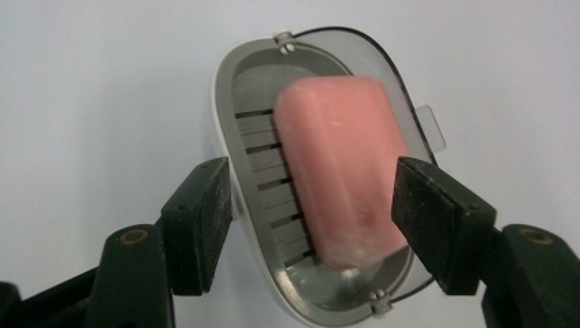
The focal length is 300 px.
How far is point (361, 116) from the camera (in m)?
0.13
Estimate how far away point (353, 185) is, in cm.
10.6
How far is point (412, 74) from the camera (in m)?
0.19
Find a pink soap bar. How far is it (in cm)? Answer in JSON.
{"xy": [339, 131], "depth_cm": 12.4}
